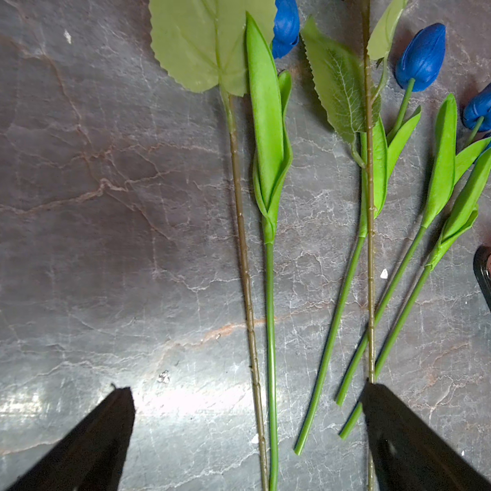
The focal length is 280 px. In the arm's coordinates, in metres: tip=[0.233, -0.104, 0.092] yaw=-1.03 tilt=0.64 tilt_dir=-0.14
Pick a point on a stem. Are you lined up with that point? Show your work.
Stem: pixel (359, 239)
Going straight down, the gripper lands at: (192, 332)
Error right in the image: about 0.132 m
Error up in the image: about 0.055 m
Image right, in the arm's axes = (cos(yaw), sin(yaw)) = (cos(-1.03), sin(-1.03)) = (0.515, -0.857)
Image up, in the arm's axes = (-sin(yaw), cos(yaw)) = (0.857, 0.515)
Move = error right * image right + error up * image up = 0.132 * (0.515, -0.857) + 0.055 * (0.857, 0.515) = (0.115, -0.085) m
Goal = tip + move = (0.233, -0.104) + (0.115, -0.085) = (0.348, -0.189) m
Distance to move = sqrt(0.115^2 + (-0.085)^2) = 0.143 m
Lined up (within 0.02 m)? 0.143 >= 0.02, so no
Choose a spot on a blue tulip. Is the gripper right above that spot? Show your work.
Blue tulip: pixel (420, 64)
Going straight down, the gripper lands at: (192, 332)
Error right in the image: about 0.174 m
Error up in the image: about 0.185 m
Image right, in the arm's axes = (cos(yaw), sin(yaw)) = (cos(-1.03), sin(-1.03)) = (0.515, -0.857)
Image up, in the arm's axes = (-sin(yaw), cos(yaw)) = (0.857, 0.515)
Move = error right * image right + error up * image up = 0.174 * (0.515, -0.857) + 0.185 * (0.857, 0.515) = (0.248, -0.054) m
Goal = tip + move = (0.233, -0.104) + (0.248, -0.054) = (0.481, -0.158) m
Distance to move = sqrt(0.248^2 + (-0.054)^2) = 0.254 m
Lined up (within 0.02 m)? 0.254 >= 0.02, so no
